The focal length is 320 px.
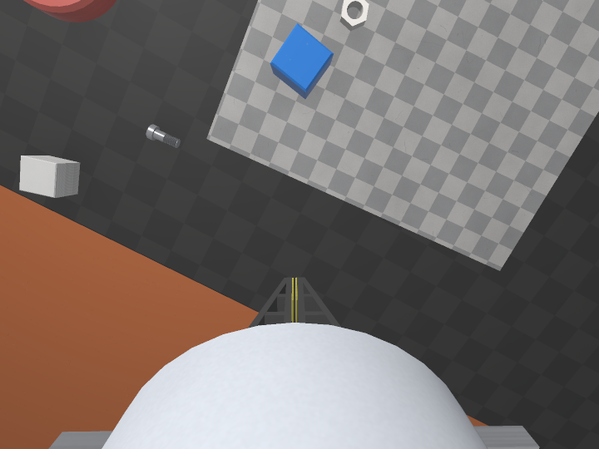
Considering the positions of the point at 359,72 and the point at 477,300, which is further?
the point at 477,300

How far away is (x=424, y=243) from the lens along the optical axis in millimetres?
290

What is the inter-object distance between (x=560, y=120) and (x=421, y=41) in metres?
0.136

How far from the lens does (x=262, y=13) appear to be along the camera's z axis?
0.250 meters

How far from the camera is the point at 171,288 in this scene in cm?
115.8

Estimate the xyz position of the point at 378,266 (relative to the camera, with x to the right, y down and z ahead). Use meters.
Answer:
(0.073, 0.039, 0.295)

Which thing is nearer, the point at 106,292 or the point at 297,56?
the point at 297,56

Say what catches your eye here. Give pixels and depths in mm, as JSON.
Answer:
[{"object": "bolt", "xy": [161, 136], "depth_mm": 260}, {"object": "nut", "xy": [351, 22], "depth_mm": 242}, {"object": "cube", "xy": [301, 61], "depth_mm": 227}]

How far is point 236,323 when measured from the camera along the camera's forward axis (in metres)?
1.189

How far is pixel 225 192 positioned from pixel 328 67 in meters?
0.136

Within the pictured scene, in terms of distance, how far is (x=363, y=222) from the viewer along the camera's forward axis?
0.938 ft

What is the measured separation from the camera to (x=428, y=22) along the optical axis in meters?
0.251

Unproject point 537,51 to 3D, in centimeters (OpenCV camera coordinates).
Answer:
(19.2, -14.0, 25.5)

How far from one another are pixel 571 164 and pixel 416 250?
0.495 ft

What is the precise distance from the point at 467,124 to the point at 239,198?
20.5cm

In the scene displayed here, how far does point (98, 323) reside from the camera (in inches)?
46.85

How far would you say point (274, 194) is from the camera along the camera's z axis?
281 mm

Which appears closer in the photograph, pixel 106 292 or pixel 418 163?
pixel 418 163
